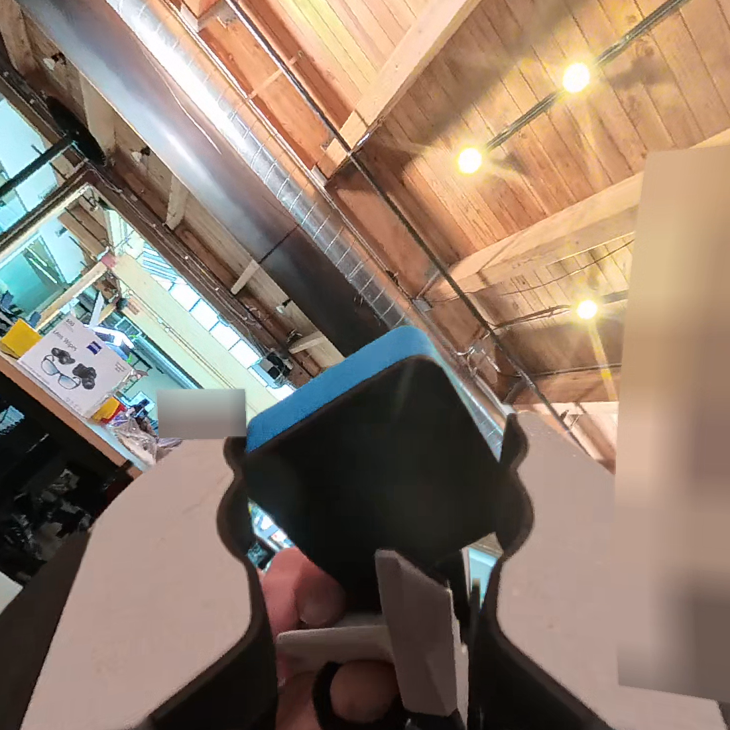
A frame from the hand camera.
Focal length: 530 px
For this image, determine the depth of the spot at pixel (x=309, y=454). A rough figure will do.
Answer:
Roughly 0.12 metres
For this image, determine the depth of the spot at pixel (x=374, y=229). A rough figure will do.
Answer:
Roughly 4.62 metres
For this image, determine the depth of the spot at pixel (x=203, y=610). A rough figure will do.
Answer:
Roughly 0.07 metres
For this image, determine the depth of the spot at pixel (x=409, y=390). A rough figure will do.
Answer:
Roughly 0.11 metres
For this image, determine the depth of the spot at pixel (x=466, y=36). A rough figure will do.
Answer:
Roughly 3.17 metres
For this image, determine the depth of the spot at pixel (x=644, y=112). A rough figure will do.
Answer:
Roughly 2.77 metres
